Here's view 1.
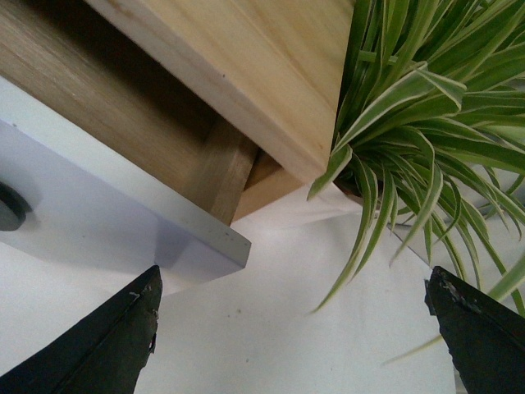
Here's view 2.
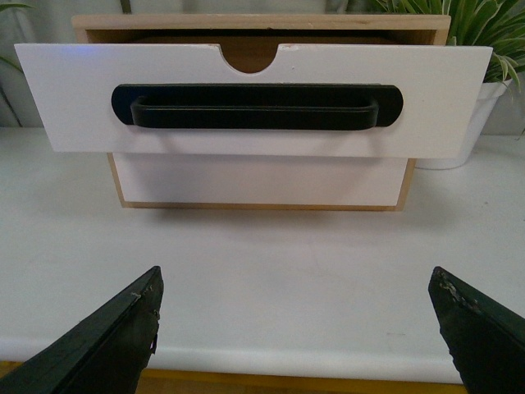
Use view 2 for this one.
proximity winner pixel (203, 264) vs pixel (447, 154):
Pixel (447, 154)
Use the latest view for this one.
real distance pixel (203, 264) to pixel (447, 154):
9.2 inches
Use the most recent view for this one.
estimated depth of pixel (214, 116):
8.2 inches
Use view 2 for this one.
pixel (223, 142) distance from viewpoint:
9.9 inches
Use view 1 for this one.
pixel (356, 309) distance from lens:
17.5 inches
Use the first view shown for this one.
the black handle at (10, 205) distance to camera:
3.8 inches
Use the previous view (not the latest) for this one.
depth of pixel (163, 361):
10.1 inches
